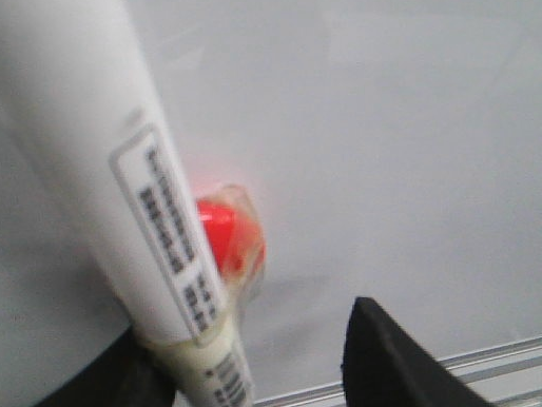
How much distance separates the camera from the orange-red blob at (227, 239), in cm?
It's about 11.7cm away.
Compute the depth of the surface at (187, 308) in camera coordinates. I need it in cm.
I'd say 8.4cm.
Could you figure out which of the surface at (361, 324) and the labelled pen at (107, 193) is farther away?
the surface at (361, 324)
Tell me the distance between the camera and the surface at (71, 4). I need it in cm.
I'd estimate 5.6cm.
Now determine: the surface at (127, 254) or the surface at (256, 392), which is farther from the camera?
The surface at (256, 392) is the farther one.
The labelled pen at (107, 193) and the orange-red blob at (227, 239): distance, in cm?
Close to 5.3cm.
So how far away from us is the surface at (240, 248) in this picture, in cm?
Estimated at 11.8cm.
